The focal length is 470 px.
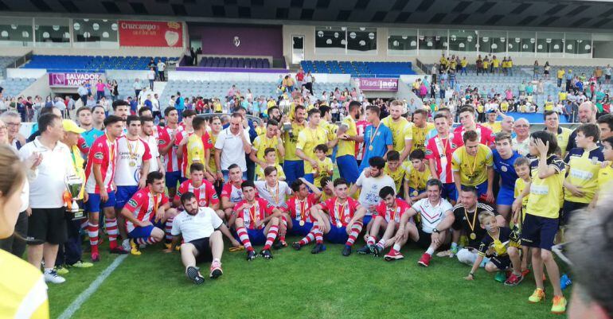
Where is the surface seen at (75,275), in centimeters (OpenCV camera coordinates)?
(-288, 145, 582)

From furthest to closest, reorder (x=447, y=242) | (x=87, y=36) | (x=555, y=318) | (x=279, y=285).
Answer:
1. (x=87, y=36)
2. (x=447, y=242)
3. (x=279, y=285)
4. (x=555, y=318)

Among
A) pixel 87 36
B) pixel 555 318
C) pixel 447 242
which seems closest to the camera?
pixel 555 318

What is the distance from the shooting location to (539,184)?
4.83 meters

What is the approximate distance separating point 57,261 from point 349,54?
3326 cm

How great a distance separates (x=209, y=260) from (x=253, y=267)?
75 cm

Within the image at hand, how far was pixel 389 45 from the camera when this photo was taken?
37.7 metres

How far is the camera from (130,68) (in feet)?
103

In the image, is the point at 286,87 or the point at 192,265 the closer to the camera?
the point at 192,265

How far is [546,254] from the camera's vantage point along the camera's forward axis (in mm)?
4652

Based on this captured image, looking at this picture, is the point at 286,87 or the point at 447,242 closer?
the point at 447,242

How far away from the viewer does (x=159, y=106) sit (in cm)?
2320

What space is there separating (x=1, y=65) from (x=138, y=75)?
33.3ft

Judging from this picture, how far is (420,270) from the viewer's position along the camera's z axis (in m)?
5.93

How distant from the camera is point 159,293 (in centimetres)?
523

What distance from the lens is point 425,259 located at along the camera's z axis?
610 centimetres

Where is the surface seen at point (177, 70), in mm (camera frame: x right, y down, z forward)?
(-8365, -5765, 30172)

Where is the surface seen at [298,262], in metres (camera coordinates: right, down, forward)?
(-0.11, 1.38, 6.28)

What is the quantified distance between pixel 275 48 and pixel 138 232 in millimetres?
31958

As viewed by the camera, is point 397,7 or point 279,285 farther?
point 397,7

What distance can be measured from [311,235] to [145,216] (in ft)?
8.08

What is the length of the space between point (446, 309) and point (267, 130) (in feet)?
15.7

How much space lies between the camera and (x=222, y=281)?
5594mm
